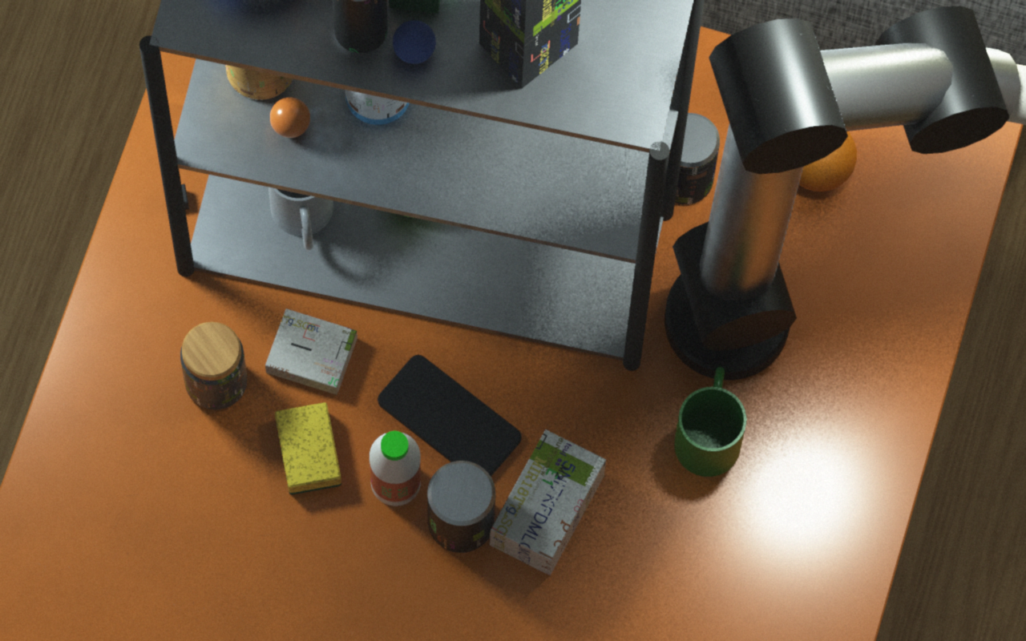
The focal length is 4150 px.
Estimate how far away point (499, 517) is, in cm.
453.8
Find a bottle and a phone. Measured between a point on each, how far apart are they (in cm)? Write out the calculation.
Bottle: at (395, 468), depth ≈ 450.3 cm
Phone: at (448, 416), depth ≈ 463.2 cm
Gap in the image plane ≈ 7.7 cm
Depth gap = 463.2 - 450.3 = 12.9 cm
Distance = sqrt(gap in the image plane^2 + depth gap^2) = sqrt(7.7^2 + 12.9^2) = 15.0 cm
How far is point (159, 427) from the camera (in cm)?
463.0
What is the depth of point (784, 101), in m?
4.018
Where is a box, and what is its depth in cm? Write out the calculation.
Position in the image: (311, 351)
Edge pixels: (274, 340), (348, 363)
Size in pixels = sqrt((348 - 274)^2 + (363 - 340)^2) = 77 px
Actual size ≈ 8.7 cm
Distance from the camera = focal length * actual size / size in pixels = 4150 * 8.7 / 77 = 468.9 cm
